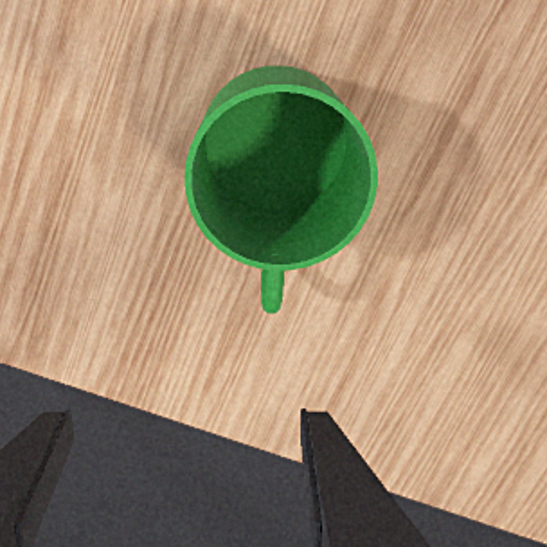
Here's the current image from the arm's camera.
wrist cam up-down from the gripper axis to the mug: 2.0 centimetres up
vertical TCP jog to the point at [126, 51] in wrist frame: 8.5 centimetres up
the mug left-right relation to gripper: right
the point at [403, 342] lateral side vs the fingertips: right
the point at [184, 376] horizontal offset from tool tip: 2.4 centimetres left
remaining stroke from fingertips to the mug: 18.6 centimetres
